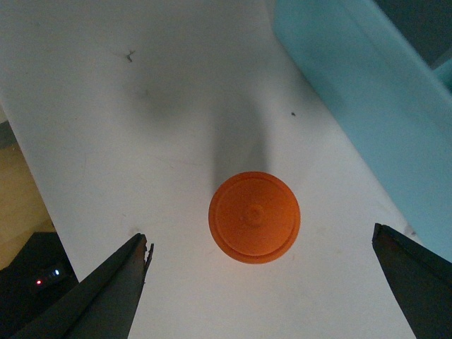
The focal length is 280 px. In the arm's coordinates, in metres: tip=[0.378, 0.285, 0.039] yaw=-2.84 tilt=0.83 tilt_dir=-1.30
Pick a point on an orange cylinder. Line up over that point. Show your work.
Orange cylinder: at (254, 217)
Spot straight below the gripper: (240, 241)
Gap right in the picture ≈ 0.007 m
Gap up in the picture ≈ 0.012 m
Picture right, in the arm's axes = (cos(yaw), sin(yaw)) = (cos(-2.84), sin(-2.84)) = (-0.955, -0.297)
Picture up, in the arm's axes = (-sin(yaw), cos(yaw)) = (0.297, -0.955)
Move = gap right × picture right + gap up × picture up = 0.007 × (-0.955, -0.297) + 0.012 × (0.297, -0.955) = (-0.003, -0.014) m
Target = tip + move = (0.378, 0.285) + (-0.003, -0.014) = (0.375, 0.271) m
Distance to move = √((-0.003)² + (-0.014)²) = 0.014 m
Lined up to begin with (within 0.02 m)? 0.014 < 0.02, so yes
